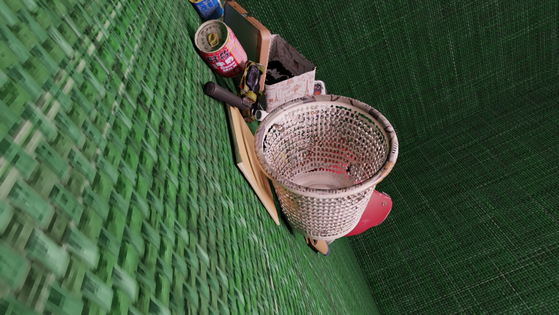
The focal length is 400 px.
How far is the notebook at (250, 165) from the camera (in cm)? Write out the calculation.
Endpoints: (236, 108), (275, 222)
True size ~ 20.3 cm
Size in pixels = sqrt((275 - 236)**2 + (222 - 108)**2) = 120 px
Distance = focal length * true size / size in pixels = 400 * 20.3 / 120 = 67.7 cm
